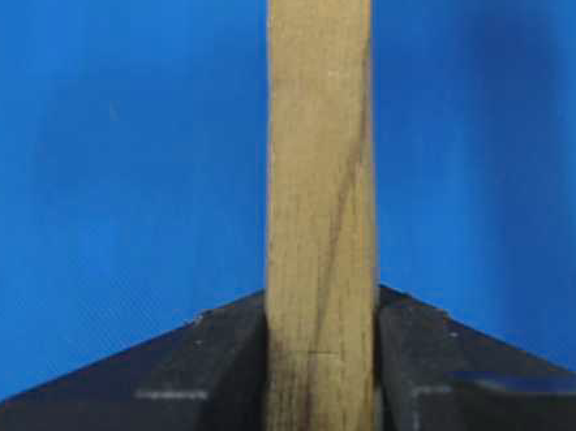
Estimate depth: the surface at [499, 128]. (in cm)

Approximately 27.7 cm.

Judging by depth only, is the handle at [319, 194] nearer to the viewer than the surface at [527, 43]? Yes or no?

Yes.

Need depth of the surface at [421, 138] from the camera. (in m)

Looks like 0.277 m.

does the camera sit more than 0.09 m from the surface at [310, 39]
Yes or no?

Yes.

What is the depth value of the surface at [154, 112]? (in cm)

Estimated at 28.8 cm.

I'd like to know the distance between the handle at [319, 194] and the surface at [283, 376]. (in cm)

I get 2.7 cm.

